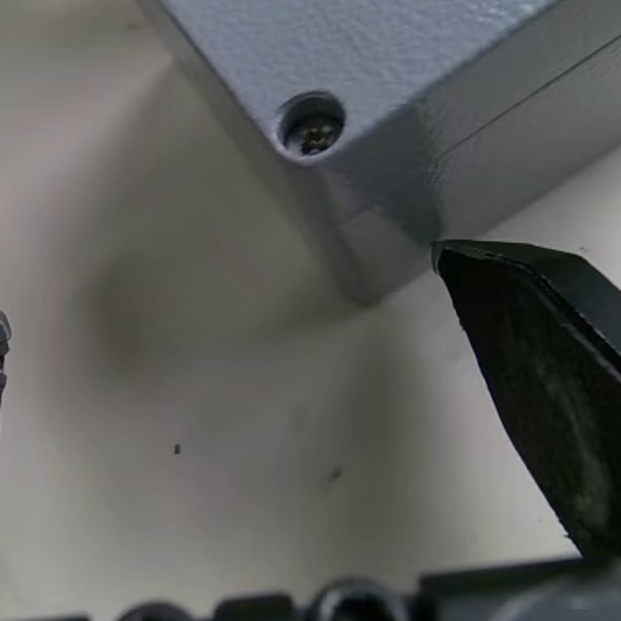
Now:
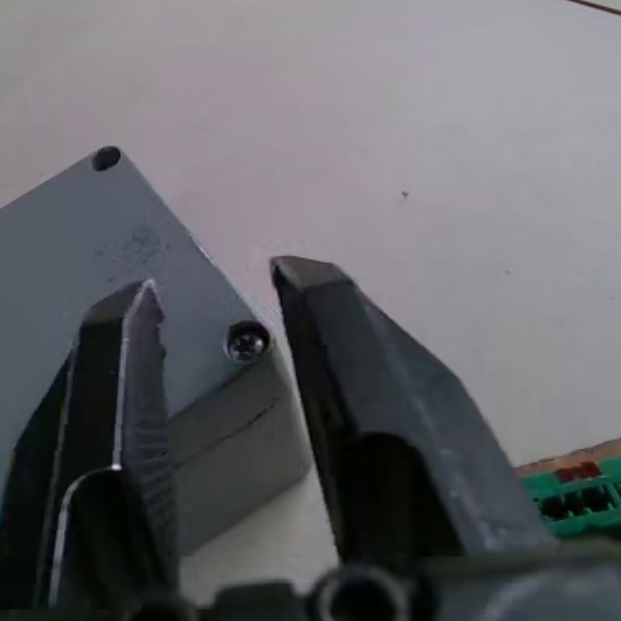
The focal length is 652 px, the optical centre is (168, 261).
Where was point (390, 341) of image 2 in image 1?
on the gripper
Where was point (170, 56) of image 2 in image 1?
out of view
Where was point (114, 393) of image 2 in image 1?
on the gripper
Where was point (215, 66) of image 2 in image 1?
out of view
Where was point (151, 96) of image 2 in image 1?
out of view
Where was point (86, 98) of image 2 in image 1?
out of view
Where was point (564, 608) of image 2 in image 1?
on the gripper
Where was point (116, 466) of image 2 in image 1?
on the gripper
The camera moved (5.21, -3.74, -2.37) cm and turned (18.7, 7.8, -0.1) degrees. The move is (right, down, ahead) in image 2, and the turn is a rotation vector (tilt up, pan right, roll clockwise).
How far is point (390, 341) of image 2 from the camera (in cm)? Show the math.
In image 1: it moves with the camera, so can't triangulate
Depth by eye ≈ 7.2 cm
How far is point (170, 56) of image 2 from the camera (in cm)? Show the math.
In image 1: out of view, so can't triangulate
Depth by eye ≈ 26.2 cm
